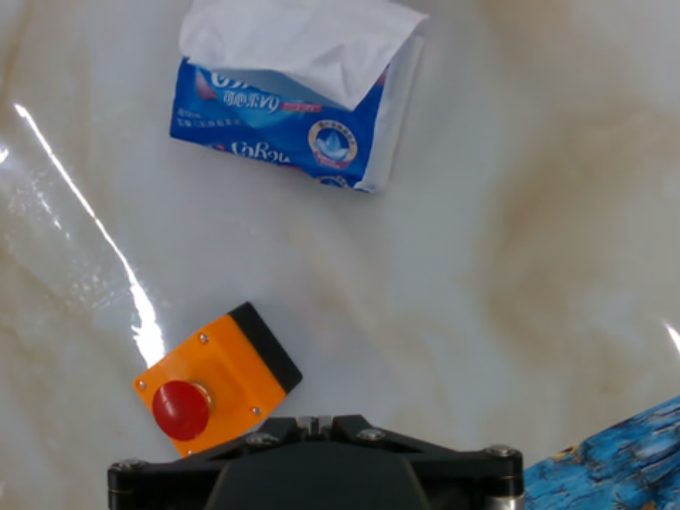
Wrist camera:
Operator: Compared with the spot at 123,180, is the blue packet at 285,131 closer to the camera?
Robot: Yes
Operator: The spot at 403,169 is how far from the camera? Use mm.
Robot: Estimated at 404 millimetres.
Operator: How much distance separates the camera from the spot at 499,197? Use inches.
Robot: The spot at 499,197 sits about 15.3 inches away.
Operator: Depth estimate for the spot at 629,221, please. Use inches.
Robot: Estimated at 14.5 inches.
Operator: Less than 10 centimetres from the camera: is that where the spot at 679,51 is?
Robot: No
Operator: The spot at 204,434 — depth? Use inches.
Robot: It's roughly 16.4 inches from the lens.
